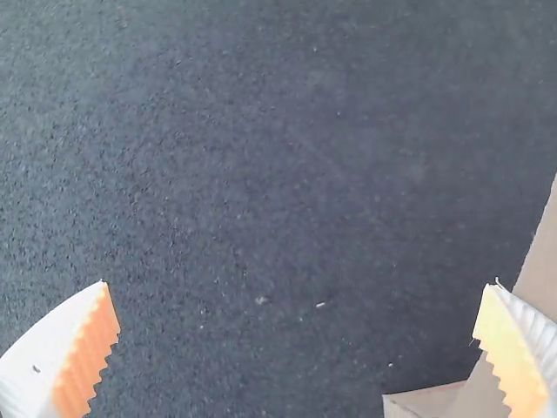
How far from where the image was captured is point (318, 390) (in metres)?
0.244

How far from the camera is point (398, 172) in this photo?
0.892 ft

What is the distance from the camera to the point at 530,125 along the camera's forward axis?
0.283 m

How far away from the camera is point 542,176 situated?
275 mm

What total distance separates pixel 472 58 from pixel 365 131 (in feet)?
0.326

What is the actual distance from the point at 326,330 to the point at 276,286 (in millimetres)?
36

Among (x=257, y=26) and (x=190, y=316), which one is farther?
(x=257, y=26)

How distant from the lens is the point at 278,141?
0.274 m

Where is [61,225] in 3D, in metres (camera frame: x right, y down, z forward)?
(-0.145, 0.005, 0.259)

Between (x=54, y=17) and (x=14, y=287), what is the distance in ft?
0.676

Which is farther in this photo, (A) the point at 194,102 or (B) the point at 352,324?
(A) the point at 194,102

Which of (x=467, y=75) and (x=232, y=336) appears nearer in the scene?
(x=232, y=336)

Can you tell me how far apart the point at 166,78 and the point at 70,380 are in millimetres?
230

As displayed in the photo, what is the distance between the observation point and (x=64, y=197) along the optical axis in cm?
26.3

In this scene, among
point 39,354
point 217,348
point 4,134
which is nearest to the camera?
point 39,354

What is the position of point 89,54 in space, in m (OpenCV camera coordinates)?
(-0.147, -0.114, 0.287)

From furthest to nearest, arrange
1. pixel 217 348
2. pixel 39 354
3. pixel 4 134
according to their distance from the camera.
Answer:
pixel 4 134 > pixel 217 348 > pixel 39 354

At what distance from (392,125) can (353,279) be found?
0.310ft

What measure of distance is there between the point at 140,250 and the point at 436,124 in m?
0.190

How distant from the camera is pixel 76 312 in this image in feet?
0.357

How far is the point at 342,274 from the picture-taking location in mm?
258

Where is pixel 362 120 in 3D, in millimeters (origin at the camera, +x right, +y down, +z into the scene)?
(37, -57, 279)

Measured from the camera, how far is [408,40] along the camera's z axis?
29.4cm
